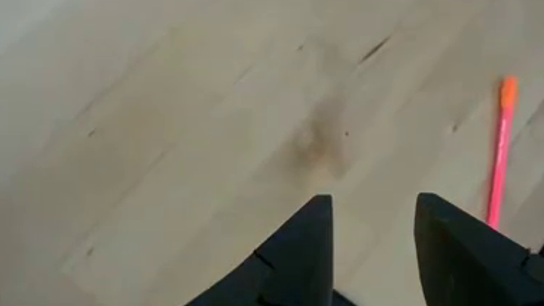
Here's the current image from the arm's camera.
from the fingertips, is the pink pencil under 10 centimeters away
No.

